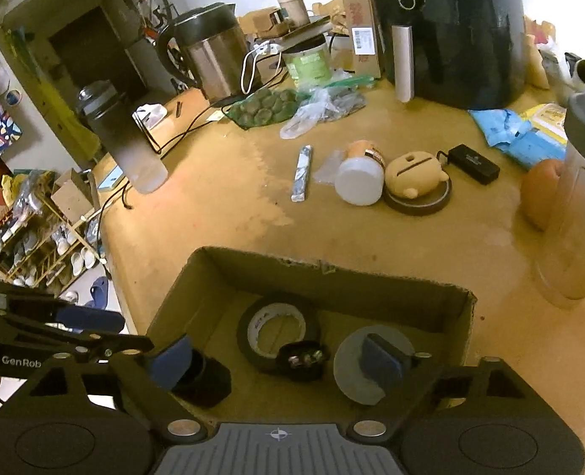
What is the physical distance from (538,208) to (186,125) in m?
0.76

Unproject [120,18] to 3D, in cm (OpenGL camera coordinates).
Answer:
(-201.3, 271.7, -271.8)

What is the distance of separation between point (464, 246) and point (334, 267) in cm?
16.0

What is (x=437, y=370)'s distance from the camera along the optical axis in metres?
0.08

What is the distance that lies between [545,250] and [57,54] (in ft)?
16.17

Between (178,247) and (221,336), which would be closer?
(221,336)

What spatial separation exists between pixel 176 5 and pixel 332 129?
6.979 ft

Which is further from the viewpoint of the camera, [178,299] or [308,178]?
[308,178]

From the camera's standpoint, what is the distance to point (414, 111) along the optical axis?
0.49 meters

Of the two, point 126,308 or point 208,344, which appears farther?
point 126,308

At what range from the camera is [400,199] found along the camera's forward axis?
13.59 inches

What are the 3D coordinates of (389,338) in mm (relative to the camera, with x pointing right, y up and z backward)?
(69, -71, -209)

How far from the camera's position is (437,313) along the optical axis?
216mm

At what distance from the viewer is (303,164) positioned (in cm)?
44.7

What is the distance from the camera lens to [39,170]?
1511 millimetres

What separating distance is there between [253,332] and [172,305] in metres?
0.08

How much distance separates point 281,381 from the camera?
0.25 meters

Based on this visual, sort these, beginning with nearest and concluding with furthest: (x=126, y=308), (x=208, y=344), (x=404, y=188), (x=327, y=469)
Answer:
1. (x=327, y=469)
2. (x=208, y=344)
3. (x=404, y=188)
4. (x=126, y=308)

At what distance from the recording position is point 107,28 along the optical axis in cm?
303.3

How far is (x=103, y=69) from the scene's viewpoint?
3.29 m

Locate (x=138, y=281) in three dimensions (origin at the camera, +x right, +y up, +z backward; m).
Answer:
(-0.214, -0.059, -0.401)

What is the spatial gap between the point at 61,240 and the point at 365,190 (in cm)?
199.6

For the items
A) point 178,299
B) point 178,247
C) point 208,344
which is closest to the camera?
point 178,299
